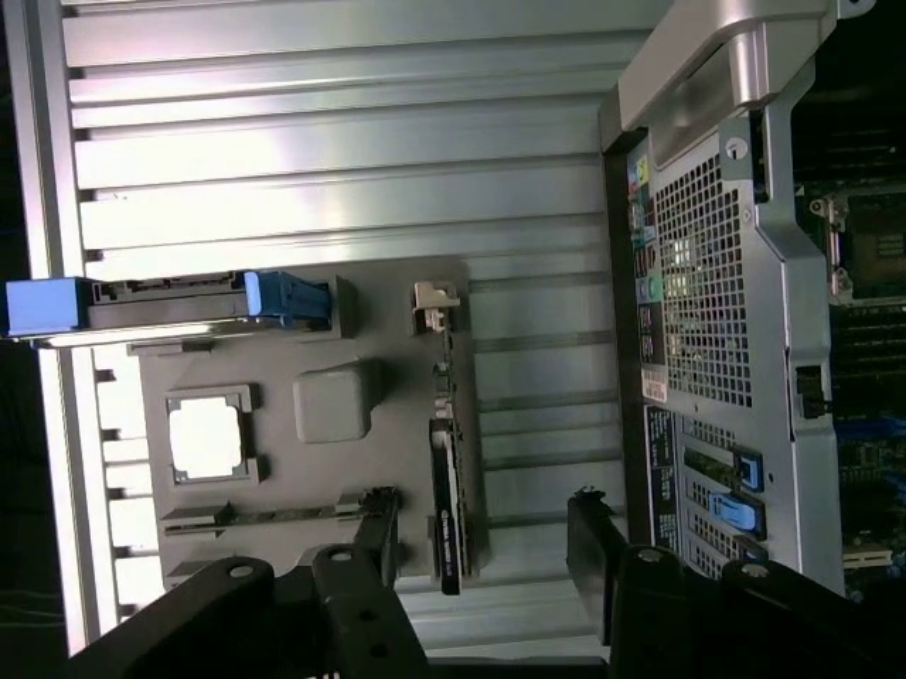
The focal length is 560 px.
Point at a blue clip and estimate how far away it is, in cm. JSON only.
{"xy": [281, 296], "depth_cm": 21.9}
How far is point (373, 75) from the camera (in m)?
0.364
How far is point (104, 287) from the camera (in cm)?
21.4
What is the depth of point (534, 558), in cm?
37.6
